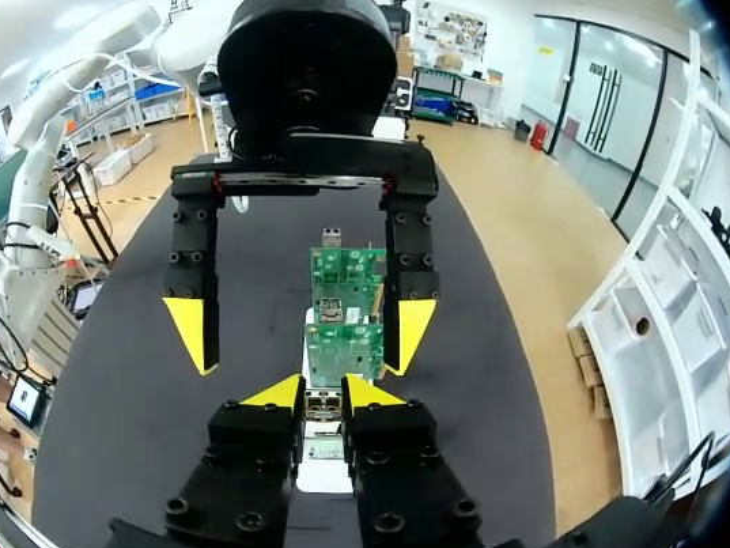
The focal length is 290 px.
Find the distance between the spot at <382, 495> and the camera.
5.4 centimetres
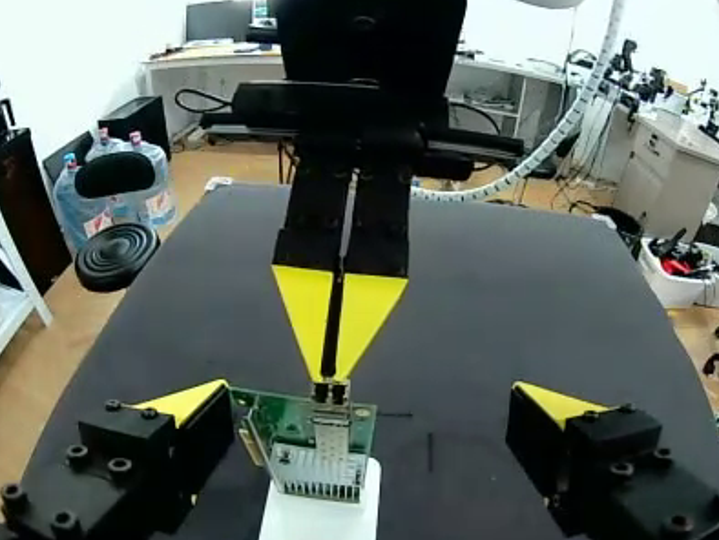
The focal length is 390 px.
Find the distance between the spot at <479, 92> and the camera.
244.0 centimetres
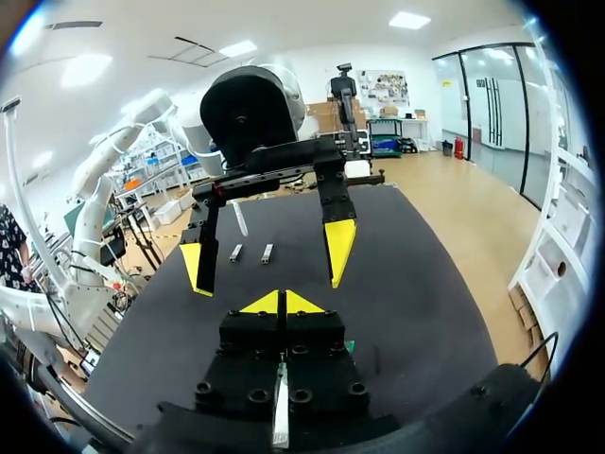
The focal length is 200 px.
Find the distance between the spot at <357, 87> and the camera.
303.3 centimetres
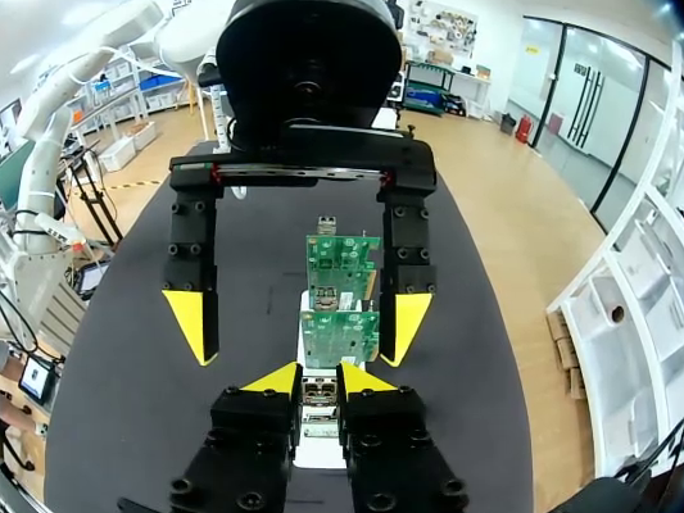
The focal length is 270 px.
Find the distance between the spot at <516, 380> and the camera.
28.7 centimetres
